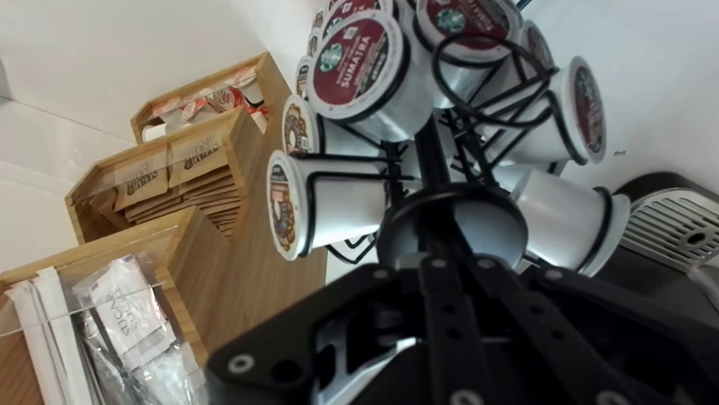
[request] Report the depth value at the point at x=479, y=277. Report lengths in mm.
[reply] 121 mm.
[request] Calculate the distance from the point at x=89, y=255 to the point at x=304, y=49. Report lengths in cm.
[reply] 29.9 cm.
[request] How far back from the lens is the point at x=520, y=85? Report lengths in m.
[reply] 0.200 m.
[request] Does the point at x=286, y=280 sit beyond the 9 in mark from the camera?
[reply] Yes.
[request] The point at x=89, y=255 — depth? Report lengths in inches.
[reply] 10.7 in.
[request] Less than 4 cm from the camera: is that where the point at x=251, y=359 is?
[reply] No.
